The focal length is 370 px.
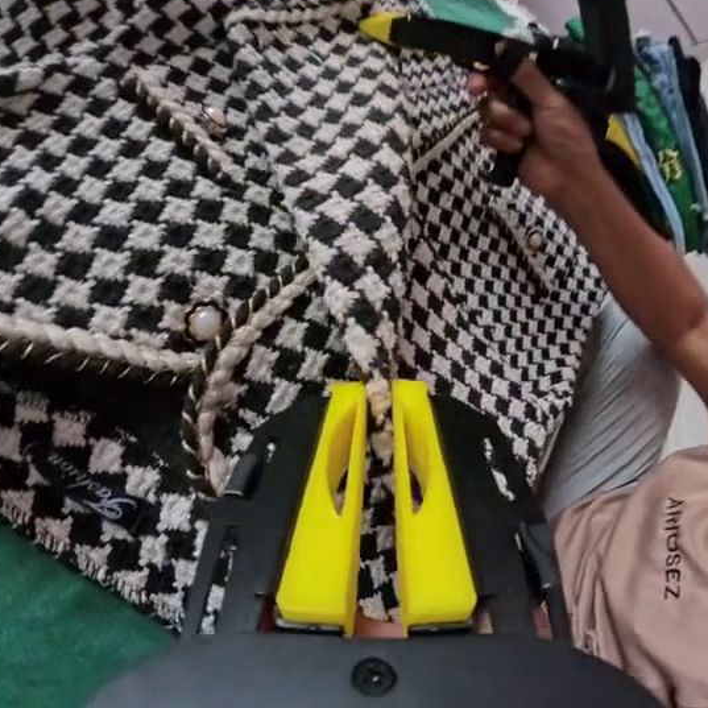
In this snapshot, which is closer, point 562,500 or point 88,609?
point 88,609

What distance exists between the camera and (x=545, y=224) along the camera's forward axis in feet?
1.51

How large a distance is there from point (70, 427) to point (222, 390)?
9.1 cm

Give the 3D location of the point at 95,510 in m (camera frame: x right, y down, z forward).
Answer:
(-0.148, 0.083, 0.169)

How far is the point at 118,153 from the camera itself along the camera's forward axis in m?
0.21

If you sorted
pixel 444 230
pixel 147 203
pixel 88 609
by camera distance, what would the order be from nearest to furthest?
pixel 88 609, pixel 147 203, pixel 444 230

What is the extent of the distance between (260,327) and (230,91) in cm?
22.4

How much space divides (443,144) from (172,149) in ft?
0.95

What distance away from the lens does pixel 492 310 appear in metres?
0.39

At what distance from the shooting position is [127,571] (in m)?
0.17

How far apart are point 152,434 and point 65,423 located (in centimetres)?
5.1

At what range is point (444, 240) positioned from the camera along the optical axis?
37.3 centimetres

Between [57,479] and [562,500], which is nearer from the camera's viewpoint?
[57,479]

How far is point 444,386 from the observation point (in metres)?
0.32

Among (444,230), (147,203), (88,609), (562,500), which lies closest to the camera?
(88,609)

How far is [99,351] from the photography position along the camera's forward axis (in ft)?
0.57

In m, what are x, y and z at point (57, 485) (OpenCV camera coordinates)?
(-0.165, 0.067, 0.159)

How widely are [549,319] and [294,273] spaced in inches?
13.78

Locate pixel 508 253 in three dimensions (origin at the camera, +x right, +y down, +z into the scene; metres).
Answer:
(0.190, -0.128, 0.432)

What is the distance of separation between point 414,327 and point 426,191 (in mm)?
157

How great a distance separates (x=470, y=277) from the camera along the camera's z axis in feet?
1.25

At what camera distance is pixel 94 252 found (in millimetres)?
187

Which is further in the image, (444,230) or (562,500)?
(562,500)
